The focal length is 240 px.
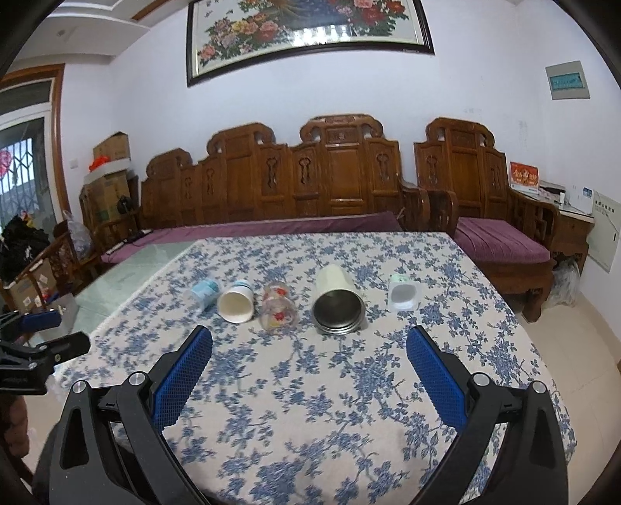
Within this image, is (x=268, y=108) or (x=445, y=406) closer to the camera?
(x=445, y=406)

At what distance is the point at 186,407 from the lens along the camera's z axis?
27.2 centimetres

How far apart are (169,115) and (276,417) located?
217.8 cm

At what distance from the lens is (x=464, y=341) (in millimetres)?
335

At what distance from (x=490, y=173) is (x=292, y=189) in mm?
1347

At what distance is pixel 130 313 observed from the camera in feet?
1.604

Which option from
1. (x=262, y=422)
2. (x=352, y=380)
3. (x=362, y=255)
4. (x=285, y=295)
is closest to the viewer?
(x=262, y=422)

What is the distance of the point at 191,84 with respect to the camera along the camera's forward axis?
133.2cm

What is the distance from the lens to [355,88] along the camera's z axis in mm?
1212

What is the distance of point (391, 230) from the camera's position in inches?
45.14

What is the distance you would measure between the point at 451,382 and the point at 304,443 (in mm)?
244

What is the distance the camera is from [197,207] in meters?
1.636

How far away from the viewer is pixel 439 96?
110.2 cm

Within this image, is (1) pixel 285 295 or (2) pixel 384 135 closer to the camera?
(1) pixel 285 295

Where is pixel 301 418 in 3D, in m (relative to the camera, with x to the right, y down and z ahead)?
(-0.010, 0.203, 0.263)

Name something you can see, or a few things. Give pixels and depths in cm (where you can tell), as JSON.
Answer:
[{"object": "blue-flowered tablecloth", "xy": [311, 408], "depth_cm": 27.6}, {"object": "carved wooden bench", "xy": [311, 183], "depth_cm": 144.5}, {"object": "light blue band", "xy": [204, 293]}, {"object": "cream steel-lined tumbler", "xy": [338, 301], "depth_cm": 40.8}]

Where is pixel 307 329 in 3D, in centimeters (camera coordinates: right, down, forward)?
(-0.4, 12.2, 42.4)

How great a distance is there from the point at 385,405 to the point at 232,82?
1.927 metres
